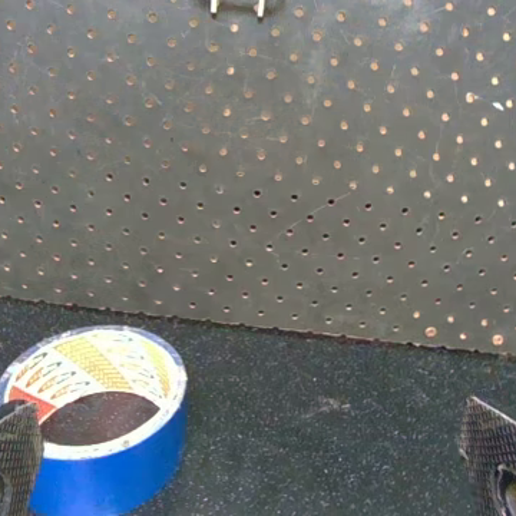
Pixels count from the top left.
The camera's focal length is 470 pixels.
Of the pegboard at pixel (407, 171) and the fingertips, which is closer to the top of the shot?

The pegboard at pixel (407, 171) is nearer the top of the shot than the fingertips.

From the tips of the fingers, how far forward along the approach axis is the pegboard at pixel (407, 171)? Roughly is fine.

That'd be 0.24 m.

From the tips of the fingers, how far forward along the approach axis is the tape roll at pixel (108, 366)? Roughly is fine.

That'd be 0.14 m.

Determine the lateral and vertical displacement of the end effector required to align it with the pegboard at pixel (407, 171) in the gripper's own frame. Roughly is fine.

Shift 0.10 m right and 0.02 m down.

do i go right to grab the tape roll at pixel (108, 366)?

no

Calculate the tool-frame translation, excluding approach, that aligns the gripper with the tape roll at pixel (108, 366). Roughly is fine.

Move 0.09 m left and 0.11 m down.

